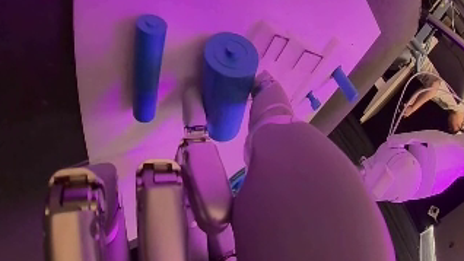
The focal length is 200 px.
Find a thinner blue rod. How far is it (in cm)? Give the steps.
Location: (151, 66)
Opposite edges: (145, 122), (151, 15)
Span in the image = √((151 - 145)² + (122 - 15)²) = 107 px
Actual span ≈ 4.8 cm
Distance = focal length · actual span / span in the image = 200 · 4.8 / 107 = 9.0 cm
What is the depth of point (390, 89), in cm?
142.0
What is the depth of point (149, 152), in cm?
15.5
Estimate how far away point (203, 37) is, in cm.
10.9
